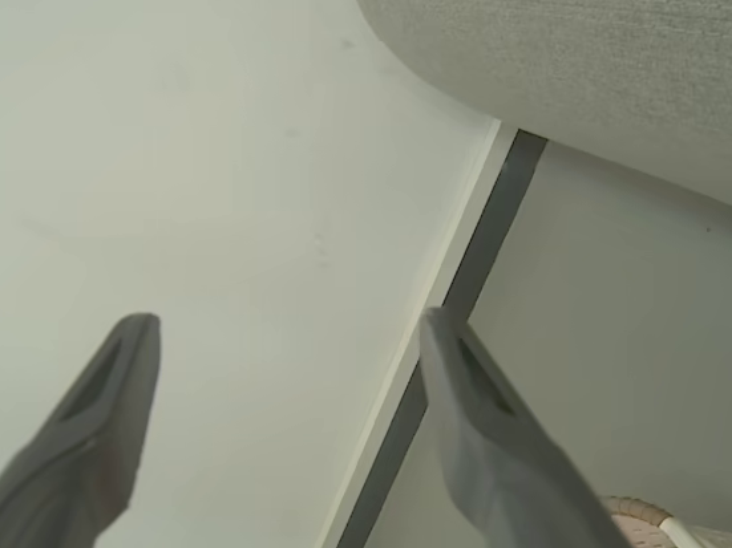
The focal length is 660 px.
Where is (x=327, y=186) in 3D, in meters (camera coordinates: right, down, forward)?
(-0.037, -0.083, 0.623)

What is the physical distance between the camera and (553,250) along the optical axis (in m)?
0.646

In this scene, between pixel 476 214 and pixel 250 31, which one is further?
pixel 476 214

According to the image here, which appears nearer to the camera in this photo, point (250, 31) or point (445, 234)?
point (250, 31)

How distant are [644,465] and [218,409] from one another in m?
0.402

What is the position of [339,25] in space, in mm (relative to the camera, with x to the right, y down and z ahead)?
(-24, -212, 572)

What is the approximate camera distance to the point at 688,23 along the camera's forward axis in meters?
0.211

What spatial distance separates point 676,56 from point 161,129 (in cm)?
42.8

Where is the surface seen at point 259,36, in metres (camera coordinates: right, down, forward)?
(-0.089, -0.198, 0.550)

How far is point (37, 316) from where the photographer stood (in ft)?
1.852

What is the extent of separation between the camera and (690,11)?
20.8 centimetres

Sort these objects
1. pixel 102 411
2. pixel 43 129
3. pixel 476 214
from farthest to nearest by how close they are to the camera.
pixel 476 214, pixel 43 129, pixel 102 411

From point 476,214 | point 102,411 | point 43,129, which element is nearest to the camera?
point 102,411

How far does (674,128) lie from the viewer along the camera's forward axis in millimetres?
248

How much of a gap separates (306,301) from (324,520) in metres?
0.301

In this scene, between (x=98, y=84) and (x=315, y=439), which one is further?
(x=315, y=439)

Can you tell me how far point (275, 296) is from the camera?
0.645 metres

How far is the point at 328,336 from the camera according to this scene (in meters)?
0.685

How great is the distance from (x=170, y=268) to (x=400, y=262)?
234mm

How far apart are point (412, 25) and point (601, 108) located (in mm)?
143

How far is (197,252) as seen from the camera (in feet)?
1.963

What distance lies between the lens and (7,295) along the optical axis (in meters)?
0.548

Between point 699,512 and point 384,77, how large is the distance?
0.435 m
